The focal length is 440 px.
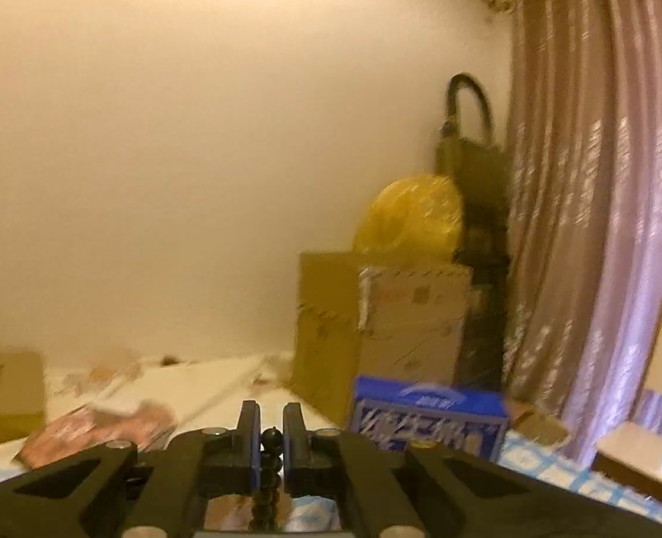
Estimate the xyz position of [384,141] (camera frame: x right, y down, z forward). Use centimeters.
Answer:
(21.8, -49.8, 167.1)

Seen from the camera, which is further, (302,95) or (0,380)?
(302,95)

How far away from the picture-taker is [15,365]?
0.881 meters

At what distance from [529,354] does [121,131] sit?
192.1 centimetres

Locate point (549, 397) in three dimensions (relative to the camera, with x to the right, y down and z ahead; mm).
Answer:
(1053, 577, 1844)

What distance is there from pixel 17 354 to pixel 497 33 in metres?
2.543

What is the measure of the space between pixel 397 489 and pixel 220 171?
1306mm

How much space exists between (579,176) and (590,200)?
12.6 cm

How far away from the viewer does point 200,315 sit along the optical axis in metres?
1.311

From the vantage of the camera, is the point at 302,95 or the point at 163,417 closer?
the point at 163,417

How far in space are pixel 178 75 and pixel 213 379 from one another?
903mm

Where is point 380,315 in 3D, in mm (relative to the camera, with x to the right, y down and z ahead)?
(116, 108, 1023)

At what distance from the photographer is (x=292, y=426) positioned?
4.29 inches

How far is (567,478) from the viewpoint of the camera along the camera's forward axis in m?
0.862

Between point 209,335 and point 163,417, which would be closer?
point 163,417

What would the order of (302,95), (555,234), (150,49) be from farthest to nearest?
1. (555,234)
2. (302,95)
3. (150,49)

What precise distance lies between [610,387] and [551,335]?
39.6cm

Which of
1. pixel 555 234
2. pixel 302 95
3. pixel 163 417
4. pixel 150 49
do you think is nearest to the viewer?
pixel 163 417

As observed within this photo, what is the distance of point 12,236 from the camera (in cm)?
92.7

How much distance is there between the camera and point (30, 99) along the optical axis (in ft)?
2.950

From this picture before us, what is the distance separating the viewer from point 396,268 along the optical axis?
104.5cm

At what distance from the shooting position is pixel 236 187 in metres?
1.329

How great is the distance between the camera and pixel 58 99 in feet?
3.110
